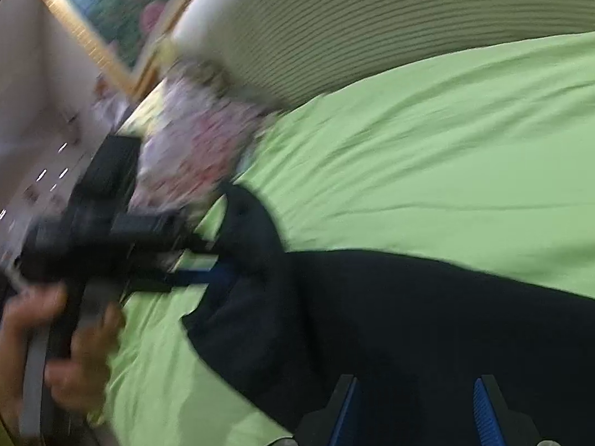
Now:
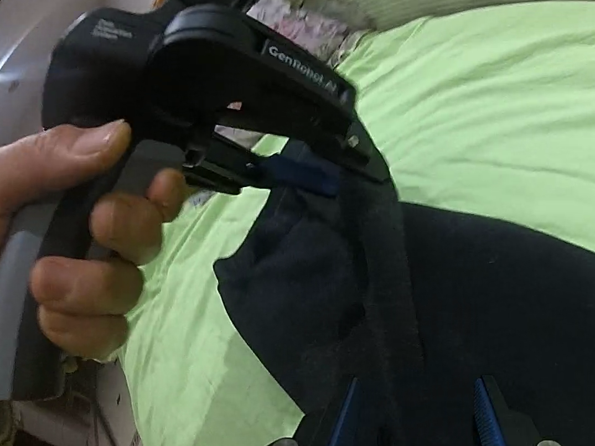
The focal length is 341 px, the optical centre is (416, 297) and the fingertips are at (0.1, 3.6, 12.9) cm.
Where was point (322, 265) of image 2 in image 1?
[259, 303]
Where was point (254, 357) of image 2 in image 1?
[228, 385]
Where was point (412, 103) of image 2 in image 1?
[311, 173]
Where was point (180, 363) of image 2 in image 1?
[162, 403]
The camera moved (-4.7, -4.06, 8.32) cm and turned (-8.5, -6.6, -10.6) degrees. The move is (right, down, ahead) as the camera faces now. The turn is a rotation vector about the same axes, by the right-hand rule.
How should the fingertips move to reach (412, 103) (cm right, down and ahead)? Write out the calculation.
Same point in image 1: (311, 173)
Lens distortion: too large to triangulate
Depth by eye ~ 28.2 cm
Right of the camera ~ -0.4 cm
Down from the camera ~ -18.1 cm
From the fingertips = (right, down, depth) - fingertips = (-0.4, -18.1, 28.2) - (0.1, 3.6, 12.9) = (-0.5, -21.7, 15.3) cm
Is that point where the fingertips would close? no
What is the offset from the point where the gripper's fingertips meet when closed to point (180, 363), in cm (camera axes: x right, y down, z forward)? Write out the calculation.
Same point in image 1: (162, 403)
Lens distortion: too large to triangulate
Depth by eye ~ 26.7 cm
Right of the camera ~ -22.8 cm
Down from the camera ~ 6.3 cm
From the fingertips = (right, down, depth) - fingertips = (-22.8, 6.3, 26.7) - (0.1, 3.6, 12.9) = (-22.9, 2.7, 13.8) cm
Is that point where the fingertips would close? no
